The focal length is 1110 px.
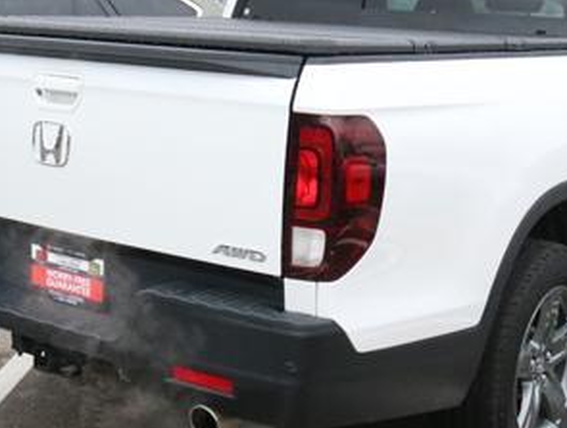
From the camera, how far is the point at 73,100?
330cm

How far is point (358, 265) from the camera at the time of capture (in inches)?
114

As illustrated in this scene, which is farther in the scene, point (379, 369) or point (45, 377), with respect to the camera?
point (45, 377)

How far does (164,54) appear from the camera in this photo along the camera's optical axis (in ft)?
10.0

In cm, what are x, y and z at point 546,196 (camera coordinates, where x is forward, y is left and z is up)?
(346, -83, 5)

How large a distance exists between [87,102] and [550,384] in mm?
1836

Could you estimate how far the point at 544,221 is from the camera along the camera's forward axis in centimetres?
374

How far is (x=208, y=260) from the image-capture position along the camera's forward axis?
3.02m

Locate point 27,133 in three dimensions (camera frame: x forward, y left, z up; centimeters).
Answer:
(345, 79, 25)

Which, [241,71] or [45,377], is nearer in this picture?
[241,71]

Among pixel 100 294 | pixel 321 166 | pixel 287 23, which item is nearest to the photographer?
pixel 321 166

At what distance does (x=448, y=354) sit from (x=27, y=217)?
137 cm

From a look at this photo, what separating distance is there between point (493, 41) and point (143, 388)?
4.87 ft

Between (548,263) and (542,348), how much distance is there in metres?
0.35

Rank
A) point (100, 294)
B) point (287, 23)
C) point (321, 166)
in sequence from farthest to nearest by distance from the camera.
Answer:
point (287, 23) > point (100, 294) > point (321, 166)

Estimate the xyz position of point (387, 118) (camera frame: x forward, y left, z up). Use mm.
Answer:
(2876, -272, 252)

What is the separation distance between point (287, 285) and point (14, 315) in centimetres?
101

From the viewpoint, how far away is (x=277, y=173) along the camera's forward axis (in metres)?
2.84

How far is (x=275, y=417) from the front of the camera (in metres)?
2.94

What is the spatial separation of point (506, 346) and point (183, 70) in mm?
1318

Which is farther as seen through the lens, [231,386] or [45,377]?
[45,377]

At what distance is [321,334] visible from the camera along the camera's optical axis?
285 centimetres

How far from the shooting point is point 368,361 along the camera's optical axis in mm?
2968
